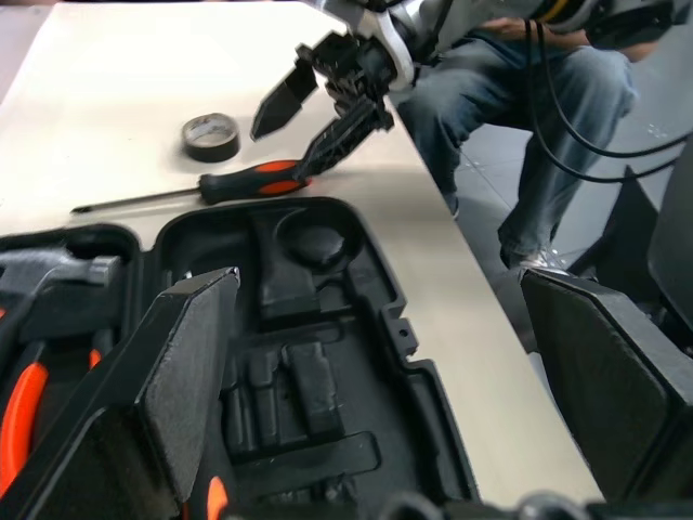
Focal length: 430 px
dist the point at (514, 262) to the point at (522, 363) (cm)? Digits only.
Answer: 79.1
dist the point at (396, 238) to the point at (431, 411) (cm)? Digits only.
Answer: 15.1
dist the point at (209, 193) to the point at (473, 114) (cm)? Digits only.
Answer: 73.7
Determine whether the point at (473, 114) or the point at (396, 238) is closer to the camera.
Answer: point at (396, 238)
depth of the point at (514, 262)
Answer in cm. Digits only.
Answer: 100.6
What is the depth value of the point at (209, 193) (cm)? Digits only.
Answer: 34.2
